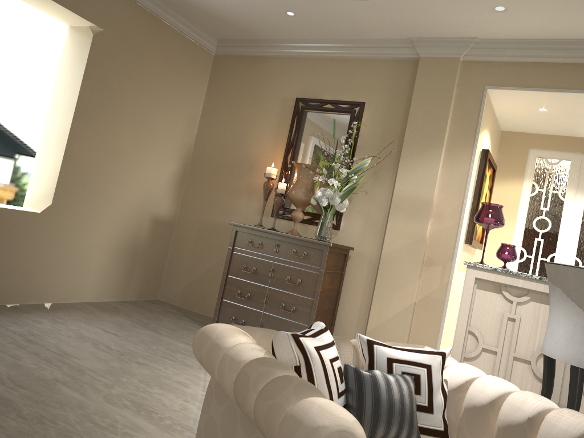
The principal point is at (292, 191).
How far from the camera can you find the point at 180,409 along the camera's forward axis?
84.1 inches

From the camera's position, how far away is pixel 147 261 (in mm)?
4270

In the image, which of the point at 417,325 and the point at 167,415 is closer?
the point at 167,415

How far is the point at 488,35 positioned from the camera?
11.2 feet

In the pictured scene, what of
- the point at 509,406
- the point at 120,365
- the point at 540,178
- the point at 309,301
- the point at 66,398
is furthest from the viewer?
the point at 540,178

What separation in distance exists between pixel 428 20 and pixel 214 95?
202cm

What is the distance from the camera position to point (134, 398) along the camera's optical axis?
2148 millimetres

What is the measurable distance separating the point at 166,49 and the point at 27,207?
5.31ft

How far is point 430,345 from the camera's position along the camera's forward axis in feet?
11.0

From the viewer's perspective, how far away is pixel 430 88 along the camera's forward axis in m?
3.59

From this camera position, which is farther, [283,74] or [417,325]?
[283,74]

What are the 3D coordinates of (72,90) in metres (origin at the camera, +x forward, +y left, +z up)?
(3.49, 1.52, 0.70)

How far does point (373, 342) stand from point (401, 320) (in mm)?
2064

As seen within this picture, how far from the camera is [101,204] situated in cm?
376

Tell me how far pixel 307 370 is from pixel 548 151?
3790 millimetres

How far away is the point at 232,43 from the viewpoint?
451 centimetres

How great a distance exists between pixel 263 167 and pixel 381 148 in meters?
1.01

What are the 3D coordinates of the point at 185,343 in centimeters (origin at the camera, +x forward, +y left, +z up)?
(321, 68, -96)

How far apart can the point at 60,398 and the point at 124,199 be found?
2.13 meters

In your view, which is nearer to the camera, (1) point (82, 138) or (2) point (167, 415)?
(2) point (167, 415)

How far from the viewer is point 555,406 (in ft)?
4.16

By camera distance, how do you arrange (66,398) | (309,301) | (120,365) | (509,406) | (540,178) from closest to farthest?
(509,406) → (66,398) → (120,365) → (309,301) → (540,178)

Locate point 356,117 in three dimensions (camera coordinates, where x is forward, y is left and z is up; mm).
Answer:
(3842, -488, 564)
